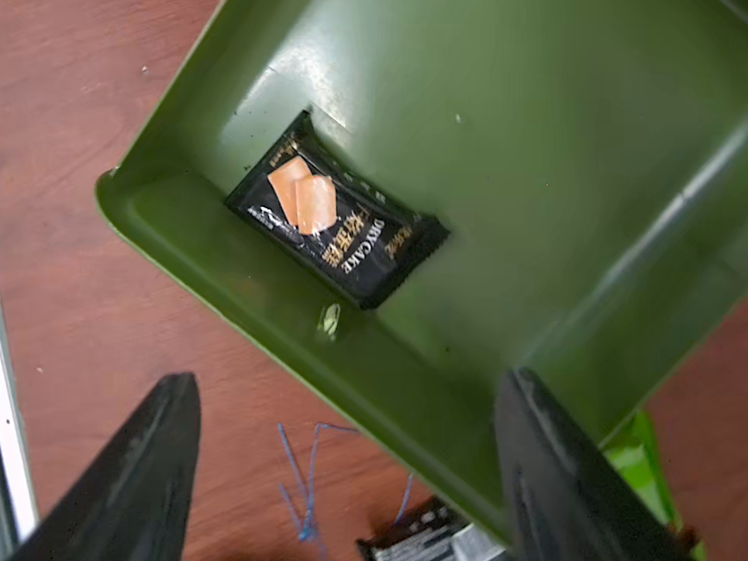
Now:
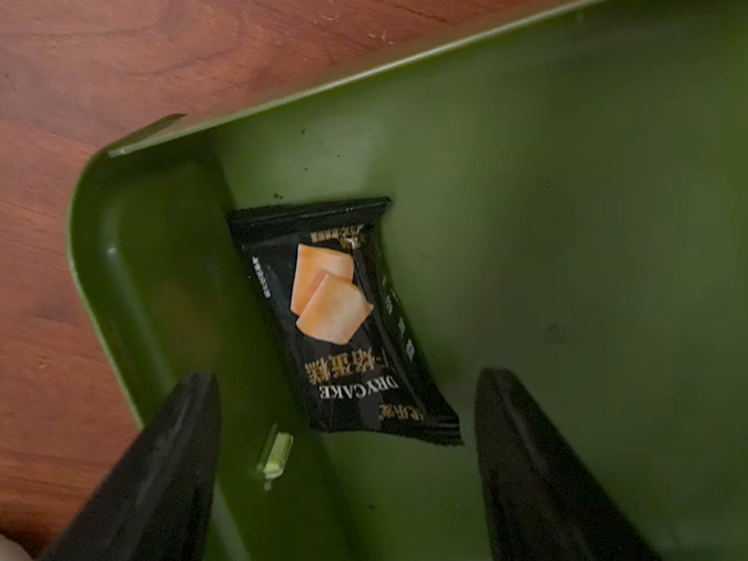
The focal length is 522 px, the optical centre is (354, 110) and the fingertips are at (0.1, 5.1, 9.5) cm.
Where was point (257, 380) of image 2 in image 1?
[301, 293]
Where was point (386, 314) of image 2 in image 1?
[349, 183]
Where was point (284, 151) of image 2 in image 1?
[229, 135]
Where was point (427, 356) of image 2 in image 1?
[395, 195]
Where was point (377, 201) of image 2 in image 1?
[300, 117]
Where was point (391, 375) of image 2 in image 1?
[376, 219]
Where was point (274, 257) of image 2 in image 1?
[259, 198]
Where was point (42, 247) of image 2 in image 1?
[126, 327]
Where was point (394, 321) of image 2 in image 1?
[358, 185]
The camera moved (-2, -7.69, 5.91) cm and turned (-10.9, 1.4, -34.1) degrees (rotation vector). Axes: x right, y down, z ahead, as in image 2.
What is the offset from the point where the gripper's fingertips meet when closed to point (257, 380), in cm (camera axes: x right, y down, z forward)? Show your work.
Match in image 1: (301, 293)
Lens distortion: small
Without the rotation = (301, 293) rotated by (10.9, -1.4, 34.1) degrees = (229, 132)
Disparity in y = 132 - 380 = -248 px
Pixels from centre = 132 - 110 = 22 px
Depth = (focal length * move down - pixels from centre * move ahead) / disparity = (522 * (-7.69) - 22 * 5.91) / (-248) = (-4014.18 - 130.02) / (-248) = -4144.2 / (-248) = 16.7 cm
Right of the camera ~ -3.1 cm
Down from the camera ~ 8.1 cm
From the fingertips = (right, down, depth) - fingertips = (-3.1, 8.1, 16.7) - (0.1, 5.1, 9.5) = (-3.2, 3.0, 7.2) cm
Between the fingers? no
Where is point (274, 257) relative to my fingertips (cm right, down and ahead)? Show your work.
Match in image 1: (259, 198)
Lens distortion: small
Without the rotation = (259, 198) rotated by (10.9, -1.4, 34.1) degrees = (242, 32)
Disparity in y = 32 - 257 = -225 px
Pixels from centre = 32 - 110 = -78 px
Depth = (focal length * move down - pixels from centre * move ahead) / disparity = (522 * (-7.69) - (-78) * 5.91) / (-225) = (-4014.18 - (-460.98)) / (-225) = -3553.2 / (-225) = 15.8 cm
Right of the camera ~ -2.4 cm
Down from the camera ~ 4.1 cm
From the fingertips = (right, down, depth) - fingertips = (-2.4, 4.1, 15.8) - (0.1, 5.1, 9.5) = (-2.5, -1.0, 6.3) cm
Between the fingers? no
